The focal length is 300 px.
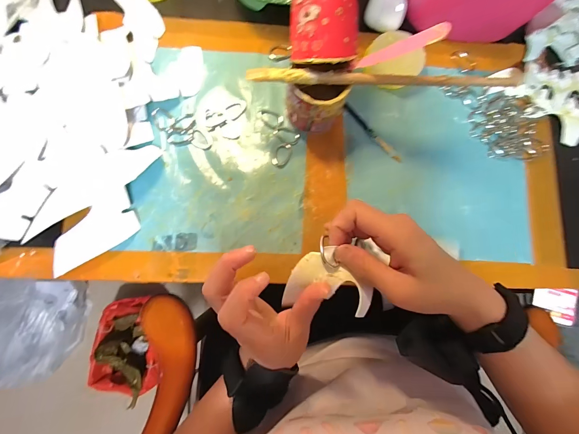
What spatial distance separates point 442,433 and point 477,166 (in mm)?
300

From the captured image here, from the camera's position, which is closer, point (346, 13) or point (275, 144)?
point (346, 13)

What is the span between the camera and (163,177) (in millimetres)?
338

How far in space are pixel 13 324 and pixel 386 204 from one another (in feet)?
3.531

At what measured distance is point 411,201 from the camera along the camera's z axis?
35.0 centimetres

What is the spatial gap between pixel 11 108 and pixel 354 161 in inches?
14.49

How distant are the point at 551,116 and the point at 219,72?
0.430m

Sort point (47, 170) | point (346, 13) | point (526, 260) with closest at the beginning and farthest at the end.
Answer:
point (346, 13)
point (47, 170)
point (526, 260)

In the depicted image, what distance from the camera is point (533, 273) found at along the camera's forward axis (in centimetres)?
36.4

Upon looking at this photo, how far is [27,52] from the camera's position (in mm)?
314

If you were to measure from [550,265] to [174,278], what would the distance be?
44.1cm

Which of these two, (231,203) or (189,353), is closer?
(231,203)

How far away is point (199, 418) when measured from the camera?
0.953 feet

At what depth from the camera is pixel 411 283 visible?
0.719 ft

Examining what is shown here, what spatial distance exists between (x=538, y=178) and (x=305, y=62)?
1.065 feet

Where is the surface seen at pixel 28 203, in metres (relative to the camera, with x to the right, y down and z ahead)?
(-0.269, -0.014, 0.309)

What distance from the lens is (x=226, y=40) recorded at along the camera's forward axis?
37.0 centimetres

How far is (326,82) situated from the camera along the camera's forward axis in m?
0.287

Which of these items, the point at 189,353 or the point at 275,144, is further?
the point at 189,353

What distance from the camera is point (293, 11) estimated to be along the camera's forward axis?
26.7 cm

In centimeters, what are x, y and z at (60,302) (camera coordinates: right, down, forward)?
(-70.3, 26.3, 92.2)

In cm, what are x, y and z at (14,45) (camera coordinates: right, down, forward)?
(-29.3, -18.3, 32.0)

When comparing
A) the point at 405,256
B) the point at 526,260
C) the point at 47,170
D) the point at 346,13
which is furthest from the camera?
the point at 526,260
